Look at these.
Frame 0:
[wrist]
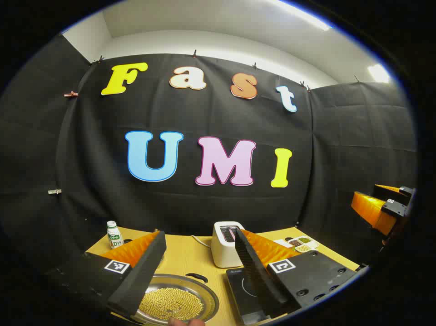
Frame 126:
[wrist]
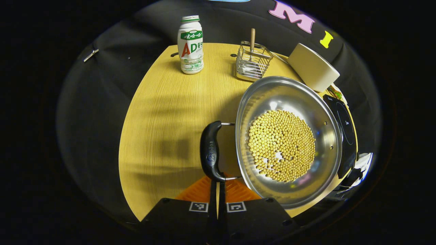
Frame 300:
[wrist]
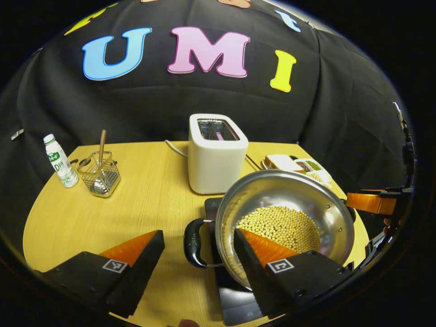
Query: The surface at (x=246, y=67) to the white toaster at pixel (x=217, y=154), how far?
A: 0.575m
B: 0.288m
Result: A
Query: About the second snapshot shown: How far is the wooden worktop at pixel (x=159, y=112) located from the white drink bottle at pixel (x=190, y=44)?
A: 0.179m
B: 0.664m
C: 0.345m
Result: A
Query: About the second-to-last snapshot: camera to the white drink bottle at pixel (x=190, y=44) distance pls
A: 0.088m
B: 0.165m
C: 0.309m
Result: B
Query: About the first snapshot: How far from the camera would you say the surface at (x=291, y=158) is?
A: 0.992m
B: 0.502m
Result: A
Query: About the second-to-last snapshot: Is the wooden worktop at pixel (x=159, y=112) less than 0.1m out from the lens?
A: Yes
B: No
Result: B
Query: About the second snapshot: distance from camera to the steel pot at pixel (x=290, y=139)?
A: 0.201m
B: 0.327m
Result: A
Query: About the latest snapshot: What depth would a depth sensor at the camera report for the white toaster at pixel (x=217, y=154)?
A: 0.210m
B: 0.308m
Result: B
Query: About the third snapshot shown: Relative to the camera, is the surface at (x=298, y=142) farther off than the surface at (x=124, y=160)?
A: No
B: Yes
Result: B
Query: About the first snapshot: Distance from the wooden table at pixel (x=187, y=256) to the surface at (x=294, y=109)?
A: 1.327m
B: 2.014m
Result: A
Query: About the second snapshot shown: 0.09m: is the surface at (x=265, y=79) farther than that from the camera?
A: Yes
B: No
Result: A
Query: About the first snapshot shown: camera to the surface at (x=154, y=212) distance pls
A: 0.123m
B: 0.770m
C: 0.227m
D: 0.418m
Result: B
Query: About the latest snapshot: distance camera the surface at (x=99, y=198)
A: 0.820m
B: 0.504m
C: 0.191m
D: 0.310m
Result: D
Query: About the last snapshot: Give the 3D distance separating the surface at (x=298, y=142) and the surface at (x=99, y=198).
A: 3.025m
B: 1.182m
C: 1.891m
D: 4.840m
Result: B
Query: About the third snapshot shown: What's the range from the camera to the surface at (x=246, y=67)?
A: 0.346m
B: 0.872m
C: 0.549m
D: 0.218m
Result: C
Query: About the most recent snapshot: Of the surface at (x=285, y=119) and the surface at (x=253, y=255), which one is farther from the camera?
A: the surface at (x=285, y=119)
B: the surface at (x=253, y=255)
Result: A
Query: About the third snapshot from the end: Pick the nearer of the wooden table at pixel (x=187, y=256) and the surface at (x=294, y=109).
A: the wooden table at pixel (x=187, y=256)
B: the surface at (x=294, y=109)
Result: A
